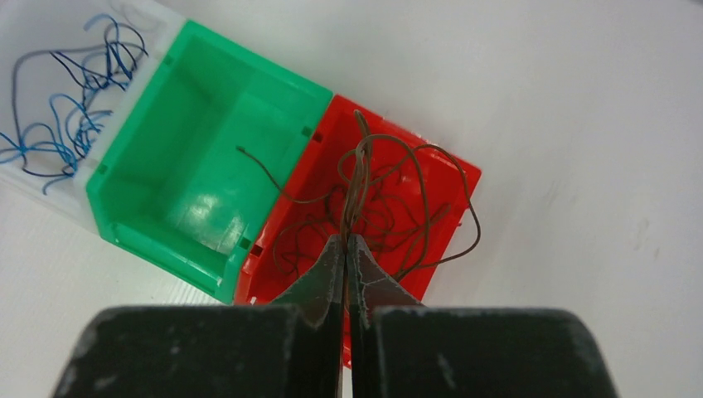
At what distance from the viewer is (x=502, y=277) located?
0.33 m

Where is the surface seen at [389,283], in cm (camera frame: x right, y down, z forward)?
(1.0, 2.1, 9.2)

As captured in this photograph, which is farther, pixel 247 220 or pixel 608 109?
pixel 608 109

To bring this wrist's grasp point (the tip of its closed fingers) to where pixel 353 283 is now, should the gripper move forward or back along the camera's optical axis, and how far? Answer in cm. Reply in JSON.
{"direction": "back", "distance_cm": 5.6}

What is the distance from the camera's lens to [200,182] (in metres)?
0.32

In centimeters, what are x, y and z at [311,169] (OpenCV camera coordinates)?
(-2.7, -2.1, 25.1)

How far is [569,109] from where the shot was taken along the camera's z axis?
0.34 m

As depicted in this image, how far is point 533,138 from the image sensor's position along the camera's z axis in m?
0.34

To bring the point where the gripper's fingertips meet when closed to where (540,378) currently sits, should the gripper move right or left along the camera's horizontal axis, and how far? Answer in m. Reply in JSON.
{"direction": "right", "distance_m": 0.018}

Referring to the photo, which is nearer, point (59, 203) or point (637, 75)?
point (59, 203)

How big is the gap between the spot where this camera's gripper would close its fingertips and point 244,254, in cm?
11.8

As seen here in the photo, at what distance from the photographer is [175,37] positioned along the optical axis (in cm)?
25.7

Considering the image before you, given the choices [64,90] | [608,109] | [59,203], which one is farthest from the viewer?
[608,109]

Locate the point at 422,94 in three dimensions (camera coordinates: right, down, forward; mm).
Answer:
(69, -100, 341)

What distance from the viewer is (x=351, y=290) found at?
0.09 m

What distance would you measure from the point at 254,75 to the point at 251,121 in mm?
63

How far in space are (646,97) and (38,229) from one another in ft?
1.92

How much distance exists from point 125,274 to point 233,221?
10.6cm

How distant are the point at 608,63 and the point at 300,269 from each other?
359 mm

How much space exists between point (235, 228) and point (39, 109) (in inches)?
7.45

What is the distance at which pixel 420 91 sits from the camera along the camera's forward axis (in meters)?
0.34

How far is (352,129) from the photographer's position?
0.27m

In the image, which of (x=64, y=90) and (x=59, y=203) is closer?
(x=59, y=203)

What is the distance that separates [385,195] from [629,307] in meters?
0.25

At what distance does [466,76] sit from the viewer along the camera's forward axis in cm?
34.4

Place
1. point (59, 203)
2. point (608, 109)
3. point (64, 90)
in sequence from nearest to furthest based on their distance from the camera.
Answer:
point (59, 203), point (64, 90), point (608, 109)

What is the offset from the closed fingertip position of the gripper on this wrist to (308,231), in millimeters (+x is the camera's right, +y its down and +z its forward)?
(-34, 11, 166)
